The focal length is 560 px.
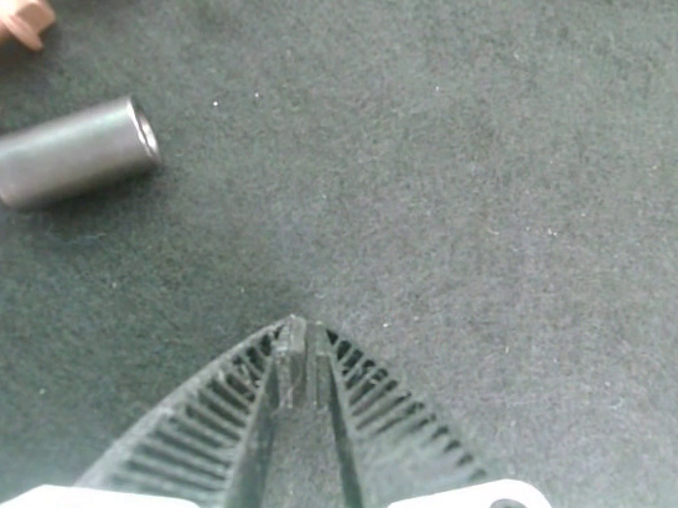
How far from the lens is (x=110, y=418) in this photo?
131mm

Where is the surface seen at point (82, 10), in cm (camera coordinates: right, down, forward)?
(-6.5, -6.2, 14.4)

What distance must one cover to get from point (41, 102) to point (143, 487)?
4.03 inches

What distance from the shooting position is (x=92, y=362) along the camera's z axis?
13.4 centimetres

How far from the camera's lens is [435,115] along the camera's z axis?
14.6 centimetres

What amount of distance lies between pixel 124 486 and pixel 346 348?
0.051 metres

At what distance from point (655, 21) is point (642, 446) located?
0.372 feet

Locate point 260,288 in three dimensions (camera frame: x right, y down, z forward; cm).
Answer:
(-1.9, 0.8, 13.9)

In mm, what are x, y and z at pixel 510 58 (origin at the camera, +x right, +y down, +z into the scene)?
(46, -52, 149)

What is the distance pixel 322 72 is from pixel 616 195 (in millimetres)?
83

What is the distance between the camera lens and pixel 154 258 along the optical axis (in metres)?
0.138

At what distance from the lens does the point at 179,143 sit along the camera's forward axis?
142mm

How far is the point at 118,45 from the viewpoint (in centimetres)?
14.3

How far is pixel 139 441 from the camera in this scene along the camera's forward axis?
0.299ft

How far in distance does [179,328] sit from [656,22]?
15.1 cm

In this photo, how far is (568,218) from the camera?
0.145m

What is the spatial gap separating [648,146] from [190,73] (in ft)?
0.400

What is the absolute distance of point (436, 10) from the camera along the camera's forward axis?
15.0 centimetres
